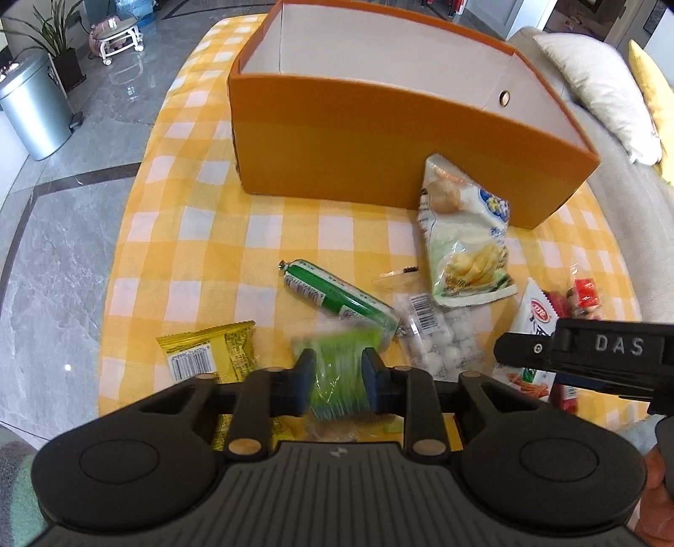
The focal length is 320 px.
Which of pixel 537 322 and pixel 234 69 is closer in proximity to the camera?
pixel 234 69

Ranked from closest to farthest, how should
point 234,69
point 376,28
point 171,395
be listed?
point 171,395 < point 234,69 < point 376,28

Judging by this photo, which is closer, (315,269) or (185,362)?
(185,362)

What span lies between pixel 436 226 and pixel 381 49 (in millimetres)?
246

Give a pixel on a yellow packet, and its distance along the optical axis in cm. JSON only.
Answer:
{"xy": [209, 349], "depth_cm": 17.7}

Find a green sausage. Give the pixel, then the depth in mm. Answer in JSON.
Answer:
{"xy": [337, 294], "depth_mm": 201}

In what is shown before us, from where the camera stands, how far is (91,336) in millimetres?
532

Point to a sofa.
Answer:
[618,203]

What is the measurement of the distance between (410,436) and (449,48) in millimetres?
396

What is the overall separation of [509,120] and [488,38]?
0.703 feet

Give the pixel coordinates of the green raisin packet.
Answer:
(338, 380)

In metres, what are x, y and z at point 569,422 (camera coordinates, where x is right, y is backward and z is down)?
(0.057, -0.057, 0.035)

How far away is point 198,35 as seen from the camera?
114.1cm

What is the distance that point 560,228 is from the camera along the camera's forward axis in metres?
0.285

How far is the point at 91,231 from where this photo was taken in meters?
0.631

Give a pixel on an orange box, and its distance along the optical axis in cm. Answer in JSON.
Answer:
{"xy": [380, 138], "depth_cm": 18.9}

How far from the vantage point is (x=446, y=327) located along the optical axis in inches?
8.15

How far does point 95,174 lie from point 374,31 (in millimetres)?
891

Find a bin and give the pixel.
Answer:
[30, 113]

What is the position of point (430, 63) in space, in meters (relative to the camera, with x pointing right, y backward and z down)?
(0.112, -0.304, -0.266)

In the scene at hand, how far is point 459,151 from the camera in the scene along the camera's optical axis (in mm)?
194

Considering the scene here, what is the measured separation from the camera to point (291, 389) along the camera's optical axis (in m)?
0.101

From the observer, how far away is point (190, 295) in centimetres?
20.5
